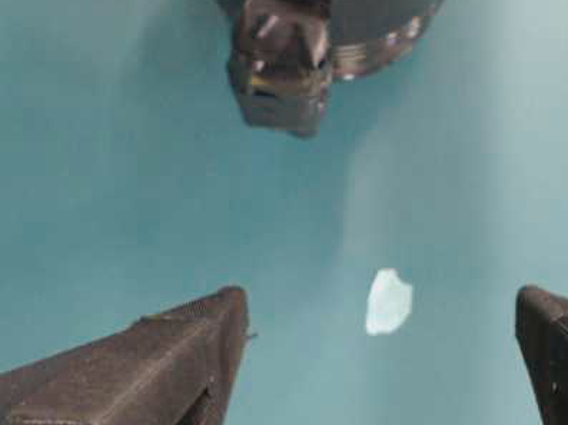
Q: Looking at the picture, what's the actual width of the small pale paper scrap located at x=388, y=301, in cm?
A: 1.3 centimetres
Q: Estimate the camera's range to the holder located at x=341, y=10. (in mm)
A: 213 millimetres
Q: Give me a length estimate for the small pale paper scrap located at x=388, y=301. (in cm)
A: 1.9 centimetres
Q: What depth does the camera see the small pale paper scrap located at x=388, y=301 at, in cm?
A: 25.8 centimetres
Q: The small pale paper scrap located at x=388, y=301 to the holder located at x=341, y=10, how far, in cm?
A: 8.4 centimetres
